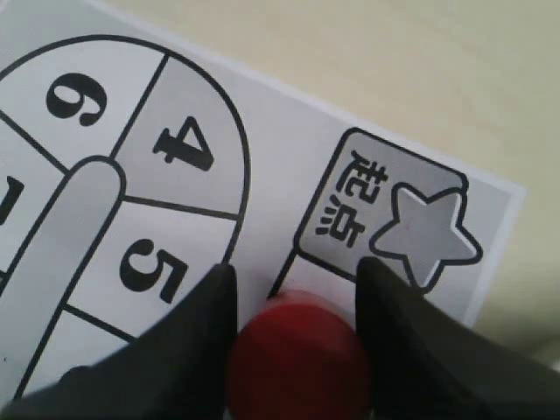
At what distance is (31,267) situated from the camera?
158 millimetres

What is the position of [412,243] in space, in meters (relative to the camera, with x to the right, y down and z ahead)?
(0.048, 0.018, 0.157)

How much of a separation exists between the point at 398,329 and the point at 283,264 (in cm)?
7.6

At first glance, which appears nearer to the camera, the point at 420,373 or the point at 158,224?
the point at 420,373

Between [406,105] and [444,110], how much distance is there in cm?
1.5

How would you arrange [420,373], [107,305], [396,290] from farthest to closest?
[107,305] → [396,290] → [420,373]

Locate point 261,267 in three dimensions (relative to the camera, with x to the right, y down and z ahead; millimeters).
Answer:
(-6, 27, 156)

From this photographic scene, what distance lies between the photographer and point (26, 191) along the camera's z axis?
0.532 feet

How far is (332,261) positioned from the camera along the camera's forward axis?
15.6 centimetres

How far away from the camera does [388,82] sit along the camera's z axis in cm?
16.7

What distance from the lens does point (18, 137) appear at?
0.166 meters

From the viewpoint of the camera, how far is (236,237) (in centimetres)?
15.8

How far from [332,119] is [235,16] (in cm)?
5.7

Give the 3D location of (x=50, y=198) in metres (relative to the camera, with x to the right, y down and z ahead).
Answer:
(-0.085, 0.002, 0.162)

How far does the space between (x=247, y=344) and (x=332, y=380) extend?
20 millimetres

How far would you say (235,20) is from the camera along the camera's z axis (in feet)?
0.565

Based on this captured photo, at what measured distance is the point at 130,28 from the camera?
172 millimetres

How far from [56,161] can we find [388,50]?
0.441 feet

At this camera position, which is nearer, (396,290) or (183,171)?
(396,290)

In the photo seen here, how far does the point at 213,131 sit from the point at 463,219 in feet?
0.321

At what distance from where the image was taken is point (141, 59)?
170mm

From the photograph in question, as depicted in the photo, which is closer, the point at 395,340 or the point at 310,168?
the point at 395,340

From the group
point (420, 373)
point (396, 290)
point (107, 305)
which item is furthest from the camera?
point (107, 305)
